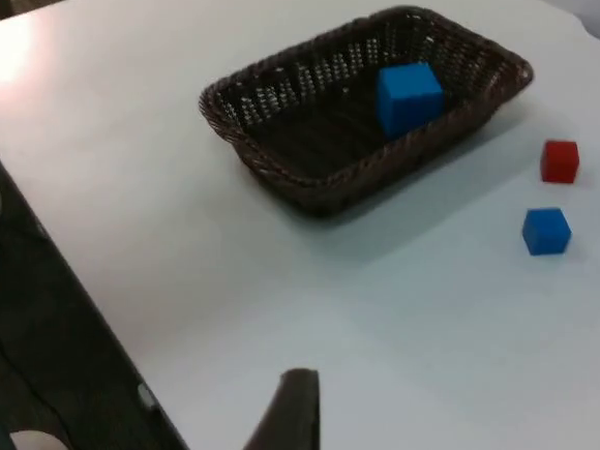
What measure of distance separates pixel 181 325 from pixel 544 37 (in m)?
0.589

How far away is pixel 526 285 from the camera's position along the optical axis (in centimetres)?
51.3

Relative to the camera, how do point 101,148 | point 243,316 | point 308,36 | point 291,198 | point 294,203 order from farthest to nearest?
point 308,36 > point 101,148 > point 294,203 > point 291,198 > point 243,316

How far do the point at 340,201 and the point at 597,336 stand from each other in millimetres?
230

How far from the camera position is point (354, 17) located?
85.1 centimetres

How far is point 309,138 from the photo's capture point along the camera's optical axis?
0.647m

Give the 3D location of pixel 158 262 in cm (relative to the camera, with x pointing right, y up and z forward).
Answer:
(-12.2, -3.2, 54.5)

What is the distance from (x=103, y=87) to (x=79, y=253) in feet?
0.876

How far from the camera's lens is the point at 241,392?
0.451m

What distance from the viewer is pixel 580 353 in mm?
465

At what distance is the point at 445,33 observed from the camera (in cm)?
68.3

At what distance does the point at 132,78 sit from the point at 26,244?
1.062 meters

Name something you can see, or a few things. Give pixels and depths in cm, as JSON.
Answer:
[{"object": "basket", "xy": [289, 177], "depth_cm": 52.7}, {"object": "cube", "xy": [408, 98], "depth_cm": 59.6}]

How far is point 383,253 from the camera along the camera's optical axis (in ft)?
1.783

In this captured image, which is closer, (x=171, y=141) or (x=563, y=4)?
(x=171, y=141)

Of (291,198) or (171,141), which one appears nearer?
(291,198)

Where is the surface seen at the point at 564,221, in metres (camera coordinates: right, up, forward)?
(0.220, 0.002, 0.526)

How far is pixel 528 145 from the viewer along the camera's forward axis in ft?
2.114
